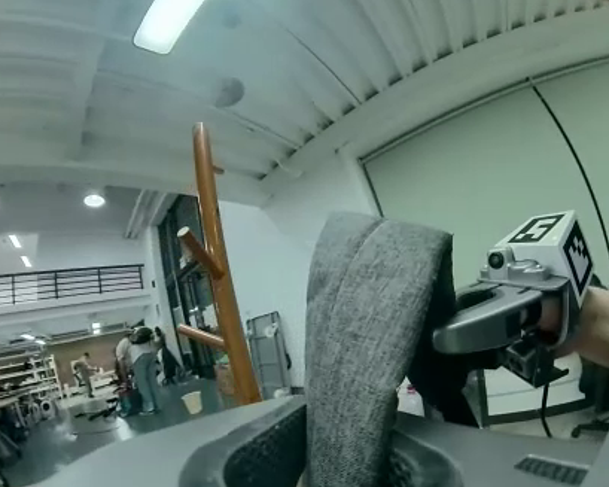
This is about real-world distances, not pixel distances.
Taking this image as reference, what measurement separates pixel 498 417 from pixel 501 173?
6.104 ft

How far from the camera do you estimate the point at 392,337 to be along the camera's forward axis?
0.234ft

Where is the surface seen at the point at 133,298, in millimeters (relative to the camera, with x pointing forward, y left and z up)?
(5071, 4598, -1290)

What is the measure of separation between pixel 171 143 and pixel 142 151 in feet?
0.87

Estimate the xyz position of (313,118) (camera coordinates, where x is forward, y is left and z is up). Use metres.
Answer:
(1.966, -0.074, 1.133)

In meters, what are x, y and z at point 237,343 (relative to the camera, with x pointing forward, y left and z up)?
(0.304, 0.102, -0.146)

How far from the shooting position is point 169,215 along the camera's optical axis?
518.3cm

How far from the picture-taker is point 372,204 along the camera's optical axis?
6.574 feet

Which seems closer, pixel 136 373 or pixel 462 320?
pixel 462 320

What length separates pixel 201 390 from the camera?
3.21 metres

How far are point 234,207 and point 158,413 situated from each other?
127.75 inches

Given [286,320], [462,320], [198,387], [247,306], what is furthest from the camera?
[198,387]

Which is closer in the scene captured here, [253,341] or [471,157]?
[471,157]

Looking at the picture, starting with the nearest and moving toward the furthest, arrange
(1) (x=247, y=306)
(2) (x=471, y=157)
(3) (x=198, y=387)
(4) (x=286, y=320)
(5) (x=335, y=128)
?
(2) (x=471, y=157)
(5) (x=335, y=128)
(4) (x=286, y=320)
(1) (x=247, y=306)
(3) (x=198, y=387)

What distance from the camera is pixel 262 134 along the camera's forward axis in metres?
2.01

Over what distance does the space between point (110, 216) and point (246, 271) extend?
15.876 ft

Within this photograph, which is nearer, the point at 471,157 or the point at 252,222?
the point at 471,157

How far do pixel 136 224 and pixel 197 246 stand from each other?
672.9cm

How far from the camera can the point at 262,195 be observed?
263.9 cm

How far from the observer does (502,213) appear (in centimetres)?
142.2

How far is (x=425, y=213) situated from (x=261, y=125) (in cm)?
158.5

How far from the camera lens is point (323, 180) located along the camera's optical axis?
2.23 meters

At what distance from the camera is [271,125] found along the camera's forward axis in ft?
6.37
